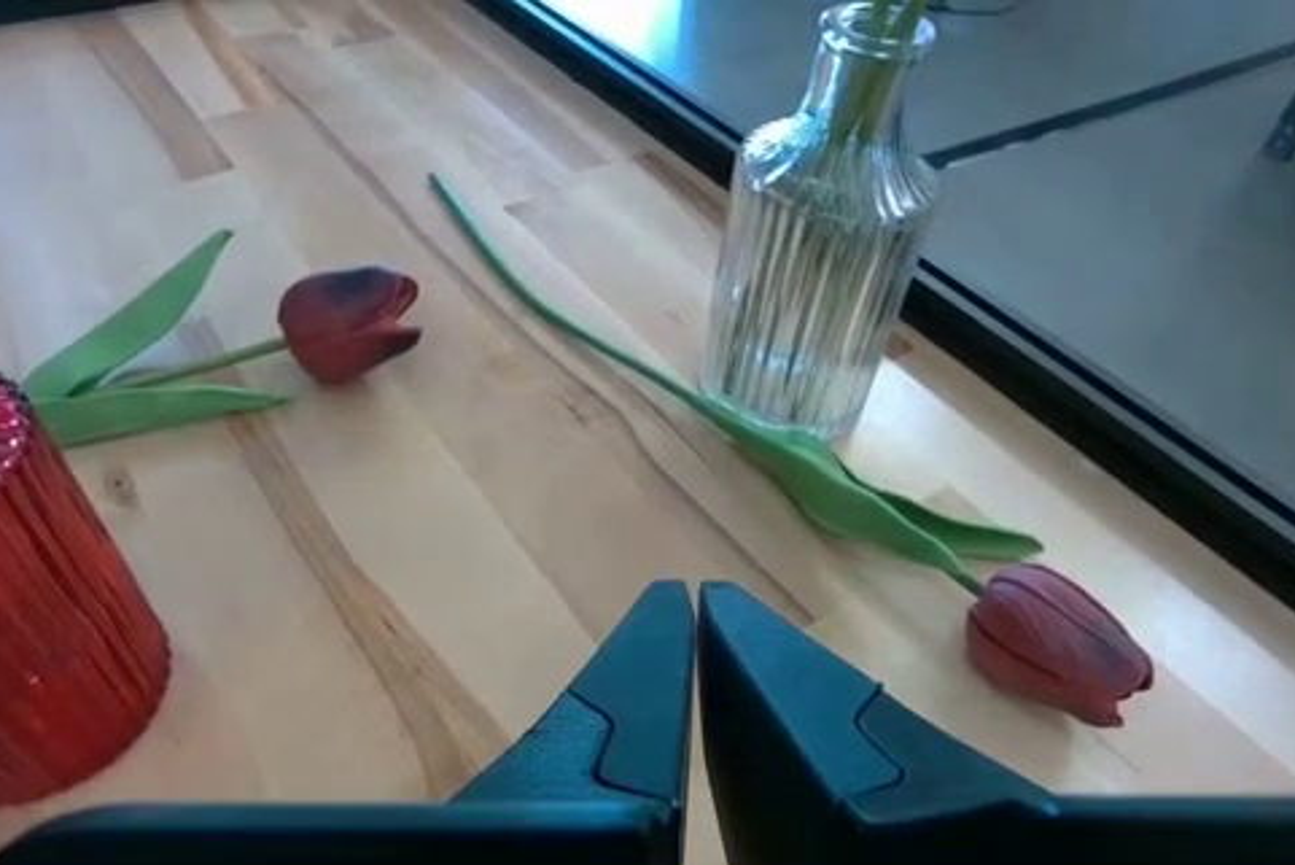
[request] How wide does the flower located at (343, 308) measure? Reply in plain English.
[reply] Somewhere near 37 mm.
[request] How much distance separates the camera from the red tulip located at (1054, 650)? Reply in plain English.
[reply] 216 mm from the camera.
